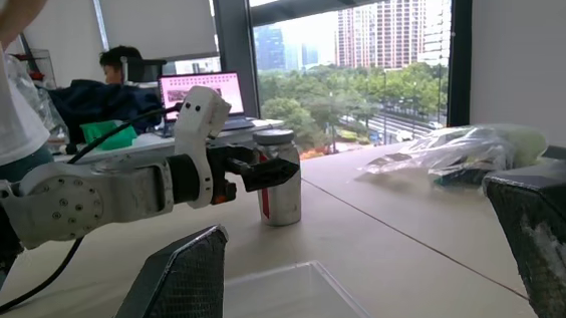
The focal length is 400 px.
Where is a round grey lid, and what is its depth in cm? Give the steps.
Location: (271, 136)
Edge pixels: (253, 137), (293, 137)
Apparent size = 293 - 253 = 40 px
Real size ≈ 4.7 cm
Depth = focal length × real size / apparent size = 400 × 4.7 / 40 = 47.0 cm
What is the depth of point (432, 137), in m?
0.67
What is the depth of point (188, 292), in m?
0.08
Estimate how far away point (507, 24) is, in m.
0.79
